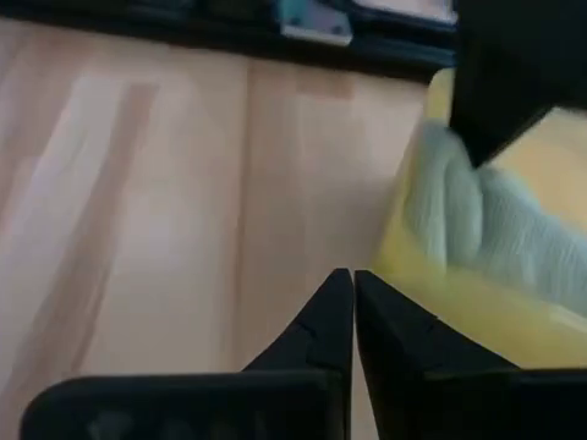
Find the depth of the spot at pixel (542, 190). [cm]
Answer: 24.1 cm
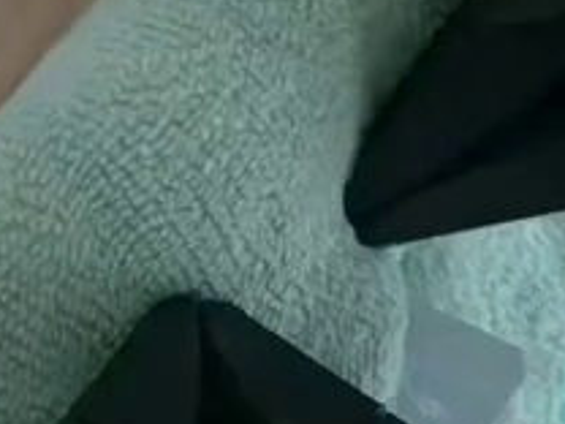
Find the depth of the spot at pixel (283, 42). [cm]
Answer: 12.7 cm
